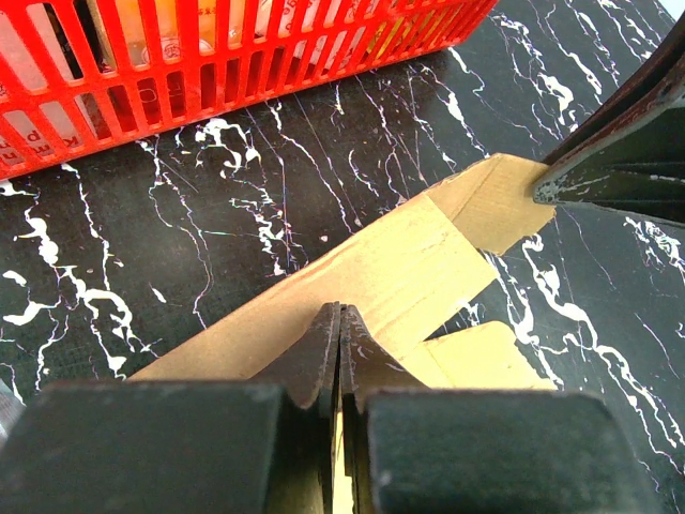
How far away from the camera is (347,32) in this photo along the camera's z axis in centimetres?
25.2

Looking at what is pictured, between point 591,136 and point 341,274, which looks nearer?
point 341,274

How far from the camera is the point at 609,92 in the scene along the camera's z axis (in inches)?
16.16

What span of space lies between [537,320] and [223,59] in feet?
0.840

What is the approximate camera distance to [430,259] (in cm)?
17.2

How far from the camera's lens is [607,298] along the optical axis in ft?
1.028

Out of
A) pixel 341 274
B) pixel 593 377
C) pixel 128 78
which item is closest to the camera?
pixel 341 274

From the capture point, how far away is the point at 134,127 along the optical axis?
235 millimetres

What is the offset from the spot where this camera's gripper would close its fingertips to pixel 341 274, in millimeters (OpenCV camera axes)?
(1, -14, 11)

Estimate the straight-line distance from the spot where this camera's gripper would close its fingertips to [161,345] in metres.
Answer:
0.119

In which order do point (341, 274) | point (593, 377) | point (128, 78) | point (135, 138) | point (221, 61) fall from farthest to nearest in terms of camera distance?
point (593, 377), point (135, 138), point (221, 61), point (128, 78), point (341, 274)

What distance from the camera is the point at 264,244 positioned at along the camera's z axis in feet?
0.832

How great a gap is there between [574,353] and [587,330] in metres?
0.023

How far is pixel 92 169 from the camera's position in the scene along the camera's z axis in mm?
240

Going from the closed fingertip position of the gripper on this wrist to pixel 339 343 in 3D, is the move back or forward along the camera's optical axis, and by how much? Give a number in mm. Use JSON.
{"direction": "back", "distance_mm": 41}

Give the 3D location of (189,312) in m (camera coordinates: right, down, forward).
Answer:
(-0.084, 0.028, 0.227)

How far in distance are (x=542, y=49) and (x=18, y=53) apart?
1.384ft

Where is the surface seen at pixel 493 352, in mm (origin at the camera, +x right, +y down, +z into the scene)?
(90, 55, 249)

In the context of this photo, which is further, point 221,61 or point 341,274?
point 221,61

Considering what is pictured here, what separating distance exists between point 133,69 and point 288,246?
12.2 cm

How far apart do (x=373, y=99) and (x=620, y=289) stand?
241mm

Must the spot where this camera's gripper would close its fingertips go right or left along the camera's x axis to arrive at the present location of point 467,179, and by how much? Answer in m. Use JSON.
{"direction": "right", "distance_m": 0.063}

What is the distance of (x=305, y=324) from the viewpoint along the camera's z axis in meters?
0.150

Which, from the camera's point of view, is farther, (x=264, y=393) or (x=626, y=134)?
(x=626, y=134)

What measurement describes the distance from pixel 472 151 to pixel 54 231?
288mm

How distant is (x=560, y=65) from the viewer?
1.322 ft

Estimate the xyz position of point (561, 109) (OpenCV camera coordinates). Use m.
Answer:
(0.199, -0.138, 0.379)
